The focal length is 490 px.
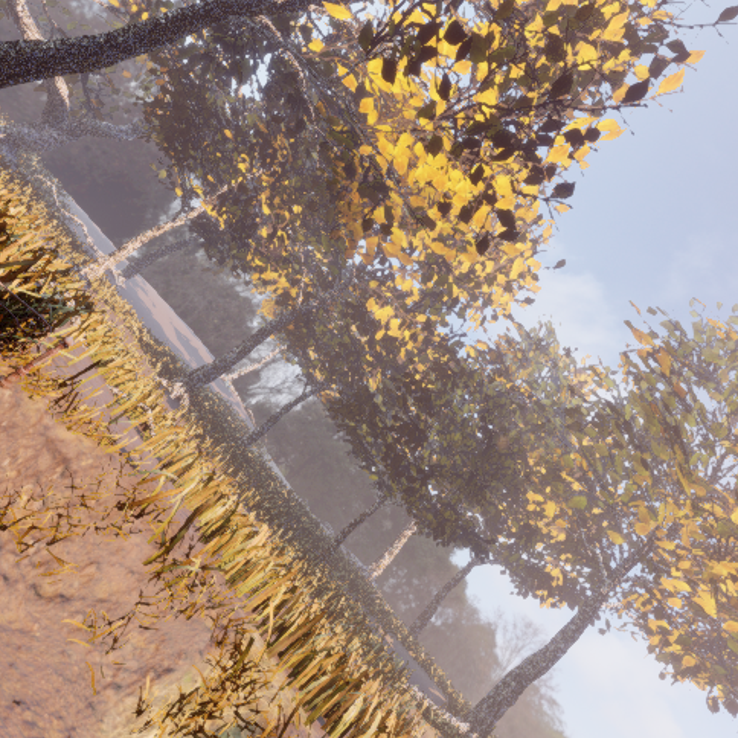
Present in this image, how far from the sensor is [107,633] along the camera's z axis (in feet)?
22.4

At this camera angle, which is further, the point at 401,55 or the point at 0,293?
the point at 401,55

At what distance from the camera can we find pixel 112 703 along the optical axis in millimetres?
6270

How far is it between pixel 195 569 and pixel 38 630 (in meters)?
1.89

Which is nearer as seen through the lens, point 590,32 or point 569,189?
point 569,189

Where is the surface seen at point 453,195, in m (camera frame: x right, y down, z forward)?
(3.22, -6.48, 17.86)

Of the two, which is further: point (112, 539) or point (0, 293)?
point (112, 539)

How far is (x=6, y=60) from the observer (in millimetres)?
14712

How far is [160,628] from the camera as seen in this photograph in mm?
7268

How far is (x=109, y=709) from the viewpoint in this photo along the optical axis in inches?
244

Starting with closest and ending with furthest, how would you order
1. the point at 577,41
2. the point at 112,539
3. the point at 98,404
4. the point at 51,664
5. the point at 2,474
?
the point at 51,664
the point at 2,474
the point at 112,539
the point at 98,404
the point at 577,41

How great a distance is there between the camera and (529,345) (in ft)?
196

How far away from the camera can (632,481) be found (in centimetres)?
2947

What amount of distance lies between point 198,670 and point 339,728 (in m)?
3.89

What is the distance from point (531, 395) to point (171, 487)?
29285 mm

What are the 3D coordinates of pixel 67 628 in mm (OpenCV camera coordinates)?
(-3763, 3273, 6555)

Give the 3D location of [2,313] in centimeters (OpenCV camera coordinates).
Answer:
(-497, -78, 708)

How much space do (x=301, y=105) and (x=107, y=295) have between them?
23638 mm

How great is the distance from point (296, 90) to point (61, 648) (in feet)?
83.8

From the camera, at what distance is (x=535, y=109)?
17219mm

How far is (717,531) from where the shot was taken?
24.2 m

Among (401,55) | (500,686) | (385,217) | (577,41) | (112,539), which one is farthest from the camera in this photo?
(500,686)

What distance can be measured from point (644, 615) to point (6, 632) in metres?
37.1
